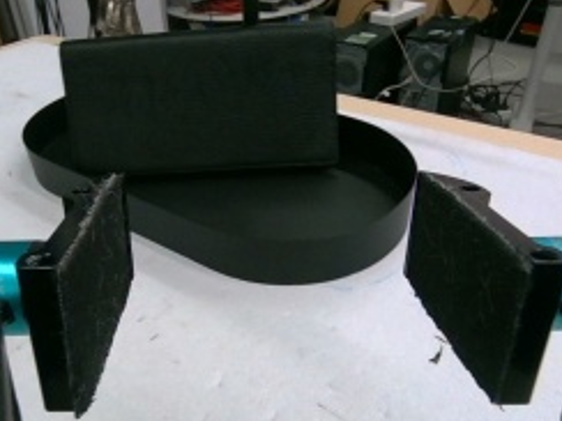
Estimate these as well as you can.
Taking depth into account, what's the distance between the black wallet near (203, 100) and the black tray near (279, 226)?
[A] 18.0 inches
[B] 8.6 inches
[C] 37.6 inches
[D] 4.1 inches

D

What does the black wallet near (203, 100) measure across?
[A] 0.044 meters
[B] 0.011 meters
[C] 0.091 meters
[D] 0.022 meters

C

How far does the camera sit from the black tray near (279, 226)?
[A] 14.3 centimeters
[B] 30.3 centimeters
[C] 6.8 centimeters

B

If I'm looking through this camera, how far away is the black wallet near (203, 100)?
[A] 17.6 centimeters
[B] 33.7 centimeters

B

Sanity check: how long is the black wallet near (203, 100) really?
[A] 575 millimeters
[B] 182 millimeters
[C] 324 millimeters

B

